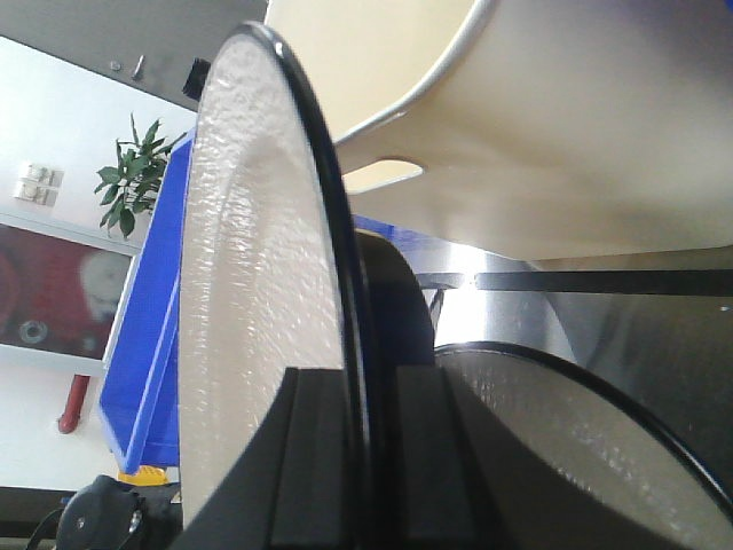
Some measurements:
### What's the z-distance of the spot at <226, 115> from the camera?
About 21 centimetres.

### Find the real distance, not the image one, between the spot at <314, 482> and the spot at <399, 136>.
About 17 centimetres.

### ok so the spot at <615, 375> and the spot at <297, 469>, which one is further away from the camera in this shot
The spot at <615, 375>.

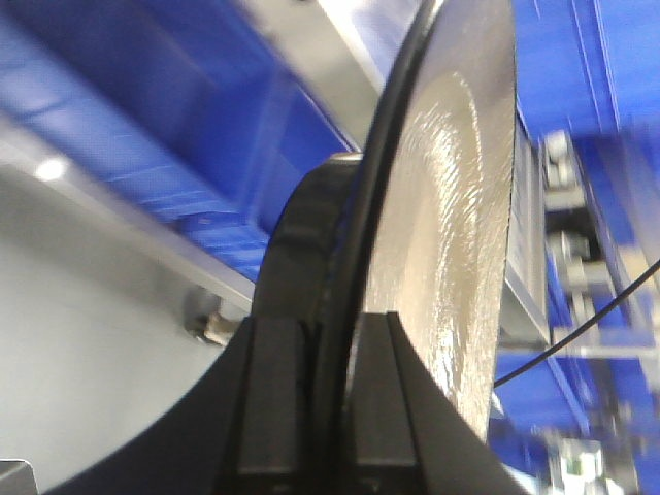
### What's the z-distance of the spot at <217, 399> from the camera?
About 8 centimetres.

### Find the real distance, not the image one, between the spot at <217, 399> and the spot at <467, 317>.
About 19 centimetres.

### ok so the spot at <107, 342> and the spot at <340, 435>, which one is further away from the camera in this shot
The spot at <107, 342>.

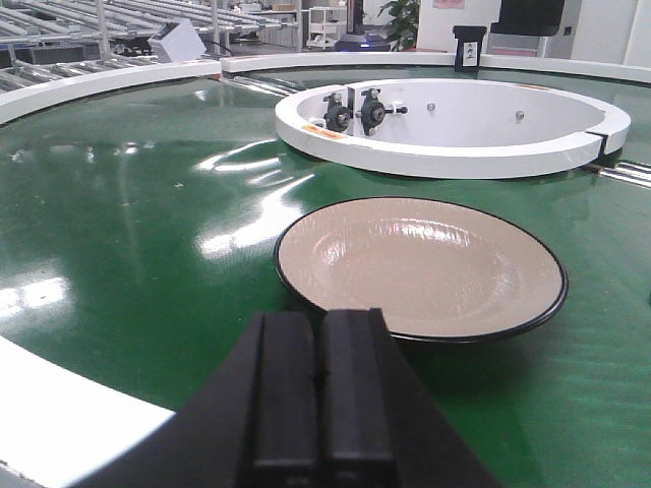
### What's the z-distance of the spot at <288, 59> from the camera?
About 153 centimetres.

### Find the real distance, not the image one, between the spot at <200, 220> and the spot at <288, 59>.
About 110 centimetres.

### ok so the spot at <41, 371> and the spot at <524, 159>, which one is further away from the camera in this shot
The spot at <524, 159>.

